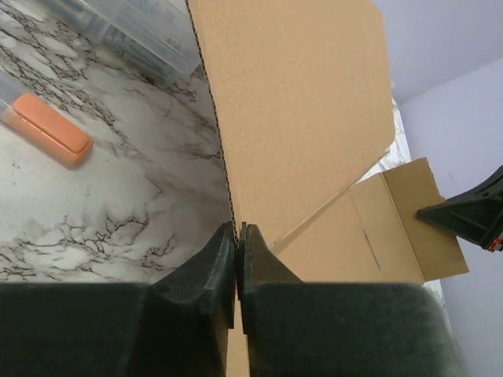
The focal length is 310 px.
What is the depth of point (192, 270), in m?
0.09
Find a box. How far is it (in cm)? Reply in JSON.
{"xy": [297, 70], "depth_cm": 21.3}
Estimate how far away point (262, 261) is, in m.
0.10
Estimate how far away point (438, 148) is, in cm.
78.8
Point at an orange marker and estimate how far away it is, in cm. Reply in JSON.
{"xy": [28, 115], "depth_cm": 17.6}
